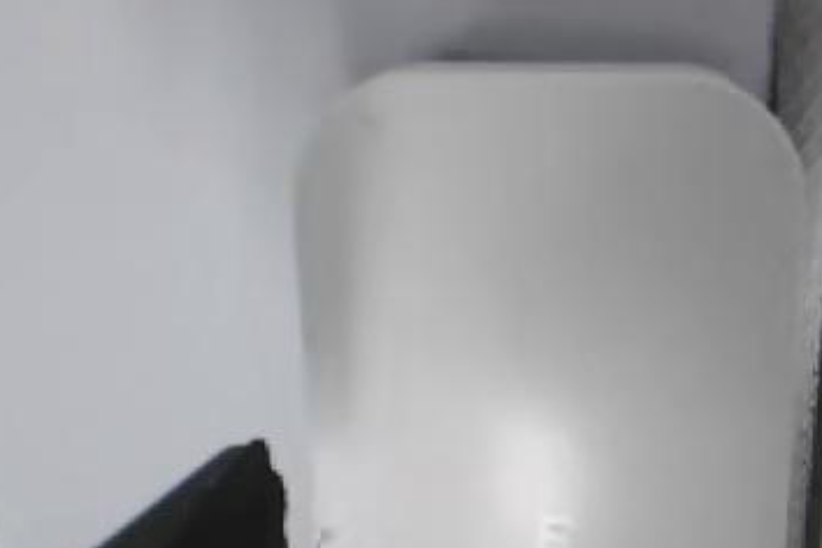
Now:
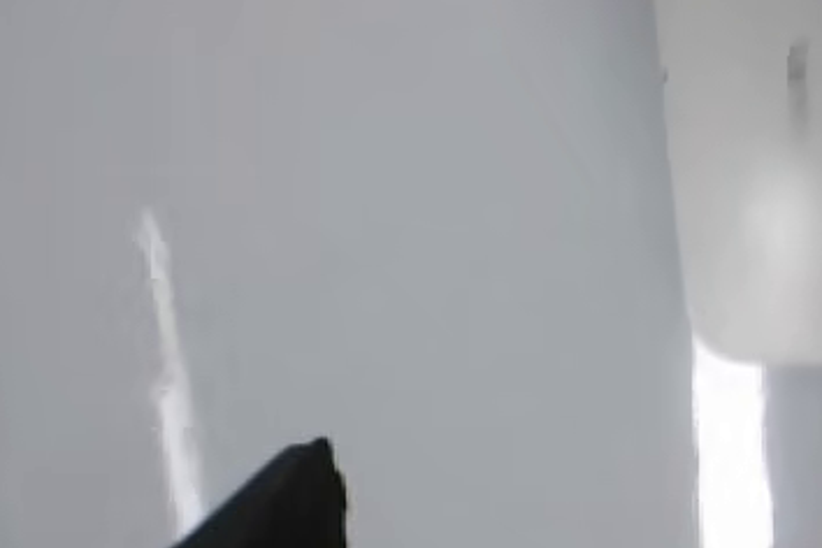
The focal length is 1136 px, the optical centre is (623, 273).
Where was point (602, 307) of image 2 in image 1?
out of view
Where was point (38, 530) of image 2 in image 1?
out of view
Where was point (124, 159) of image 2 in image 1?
out of view
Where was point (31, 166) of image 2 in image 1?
out of view
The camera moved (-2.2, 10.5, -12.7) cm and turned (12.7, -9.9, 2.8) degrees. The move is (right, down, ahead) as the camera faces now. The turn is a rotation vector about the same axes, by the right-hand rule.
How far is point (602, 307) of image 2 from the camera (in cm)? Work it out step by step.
In image 1: out of view, so can't triangulate
Depth by eye: about 31.3 cm
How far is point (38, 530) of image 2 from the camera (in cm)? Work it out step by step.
In image 1: out of view, so can't triangulate
Depth by eye: about 35.9 cm
